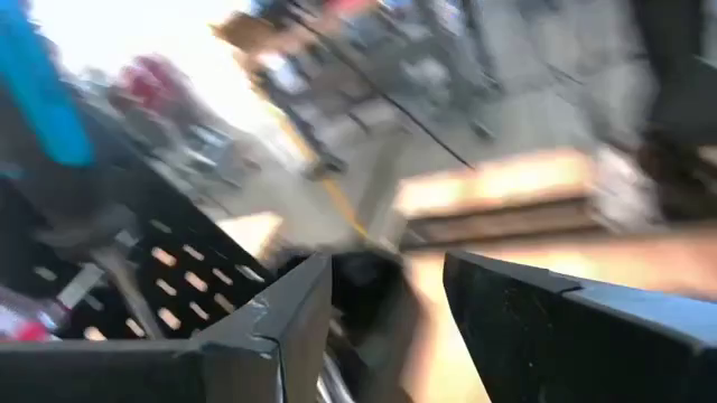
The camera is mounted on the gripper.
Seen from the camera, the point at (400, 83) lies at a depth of 230cm.
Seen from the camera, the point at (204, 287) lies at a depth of 23cm.
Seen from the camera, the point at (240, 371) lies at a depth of 4cm.
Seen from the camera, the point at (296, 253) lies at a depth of 26cm.
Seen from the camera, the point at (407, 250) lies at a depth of 59cm.
